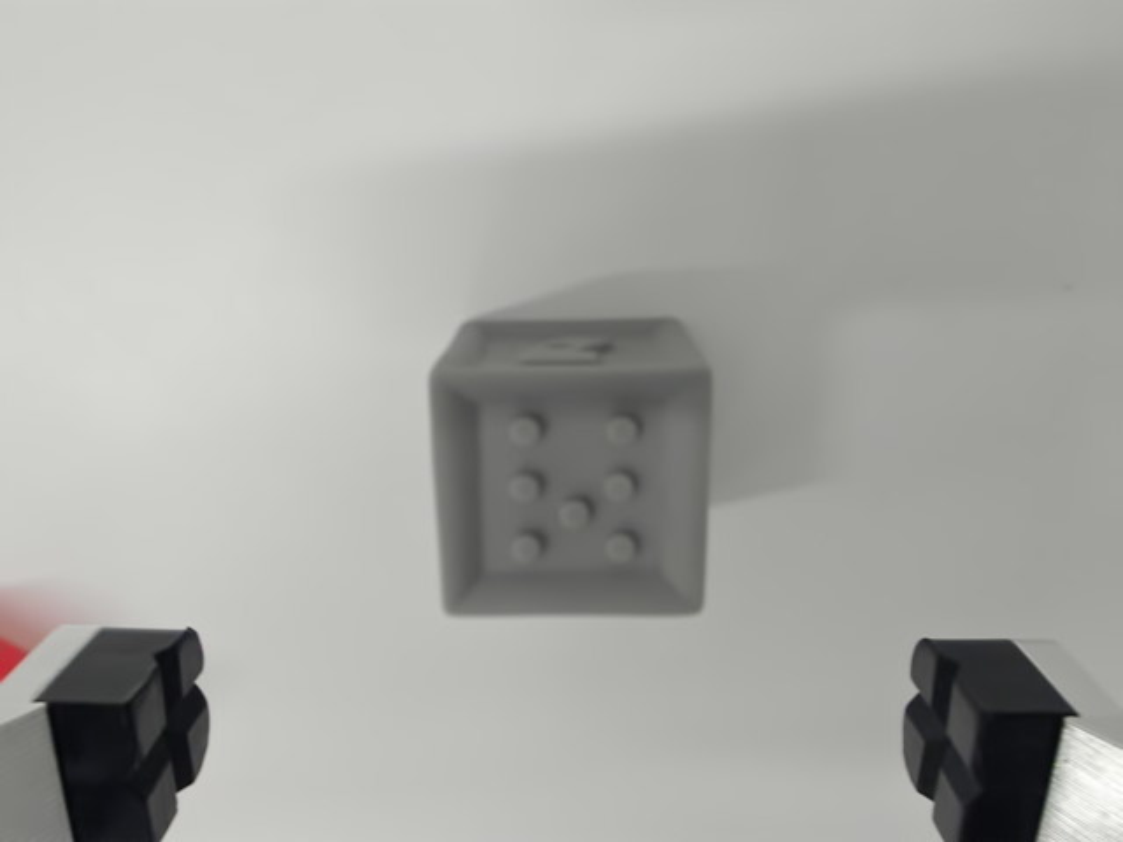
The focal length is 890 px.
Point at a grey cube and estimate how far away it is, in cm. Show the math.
Pixel: (571, 425)
Edges: (436, 466), (708, 466)
Apparent size = 708 - 436 = 272 px
True size ≈ 5.4 cm
Depth = focal length * true size / apparent size = 890 * 5.4 / 272 = 17.7 cm
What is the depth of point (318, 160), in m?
0.21
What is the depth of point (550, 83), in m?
0.20
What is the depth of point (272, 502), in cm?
23.6
